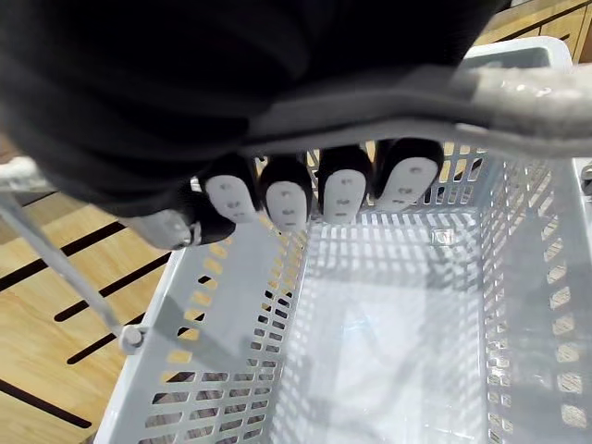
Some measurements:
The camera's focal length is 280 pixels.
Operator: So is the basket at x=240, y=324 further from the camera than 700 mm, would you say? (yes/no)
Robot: no
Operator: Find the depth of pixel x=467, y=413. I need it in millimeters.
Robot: 266 mm.
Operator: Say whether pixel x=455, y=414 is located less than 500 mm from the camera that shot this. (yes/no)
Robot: yes
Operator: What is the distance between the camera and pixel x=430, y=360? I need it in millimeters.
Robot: I'd say 292 mm.
